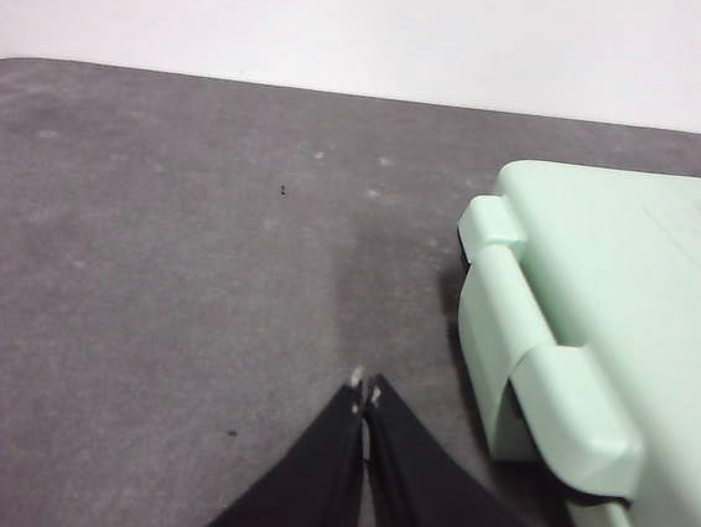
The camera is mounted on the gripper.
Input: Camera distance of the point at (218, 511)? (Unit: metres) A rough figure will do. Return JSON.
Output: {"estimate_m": 0.23}
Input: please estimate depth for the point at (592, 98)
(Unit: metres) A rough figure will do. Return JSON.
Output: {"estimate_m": 0.71}
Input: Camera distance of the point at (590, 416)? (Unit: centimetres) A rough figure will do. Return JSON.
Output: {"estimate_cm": 18}
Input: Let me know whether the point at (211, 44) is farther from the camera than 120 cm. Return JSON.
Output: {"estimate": false}
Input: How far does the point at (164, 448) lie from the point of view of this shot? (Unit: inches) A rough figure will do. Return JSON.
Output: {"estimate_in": 10}
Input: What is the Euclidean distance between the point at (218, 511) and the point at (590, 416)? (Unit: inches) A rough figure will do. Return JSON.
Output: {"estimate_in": 6}
